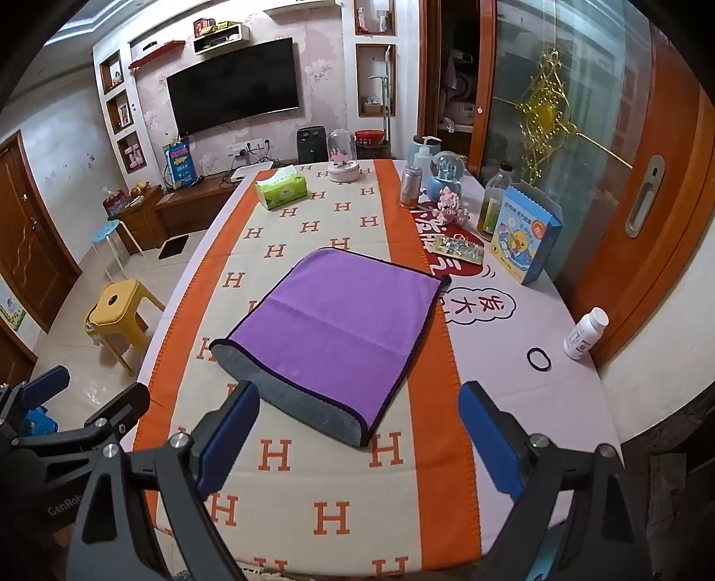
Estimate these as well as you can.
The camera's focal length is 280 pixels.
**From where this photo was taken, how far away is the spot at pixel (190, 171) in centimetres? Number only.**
189.9

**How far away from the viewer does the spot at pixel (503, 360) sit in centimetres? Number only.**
39.9

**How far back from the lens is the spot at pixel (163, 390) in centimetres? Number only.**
37.1

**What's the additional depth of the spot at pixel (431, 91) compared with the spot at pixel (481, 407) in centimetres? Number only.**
110.9

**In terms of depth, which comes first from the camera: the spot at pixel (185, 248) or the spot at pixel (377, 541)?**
spot at pixel (377, 541)

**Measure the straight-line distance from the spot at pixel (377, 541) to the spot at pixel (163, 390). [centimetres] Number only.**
41.1

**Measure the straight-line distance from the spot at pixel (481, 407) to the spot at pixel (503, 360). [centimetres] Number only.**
36.4

